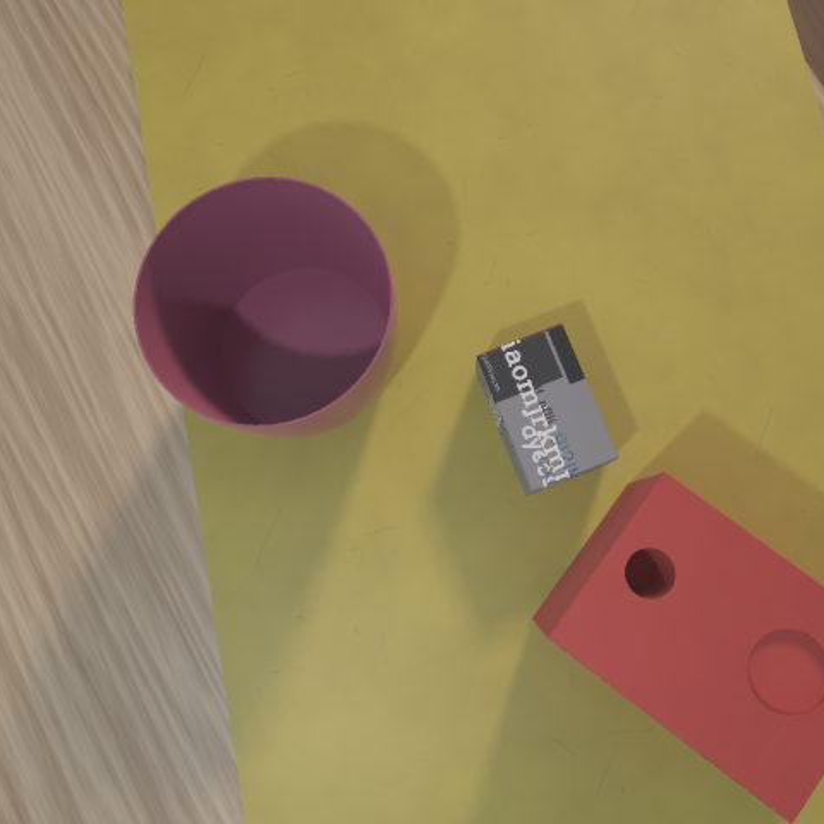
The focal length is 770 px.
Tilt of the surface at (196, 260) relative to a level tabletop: 86 degrees
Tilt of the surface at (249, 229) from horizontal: 85 degrees
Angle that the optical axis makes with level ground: 80 degrees
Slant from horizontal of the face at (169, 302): 87 degrees
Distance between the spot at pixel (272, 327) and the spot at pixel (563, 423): 7 inches
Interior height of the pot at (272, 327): 3 inches
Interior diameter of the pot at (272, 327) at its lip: 4 inches
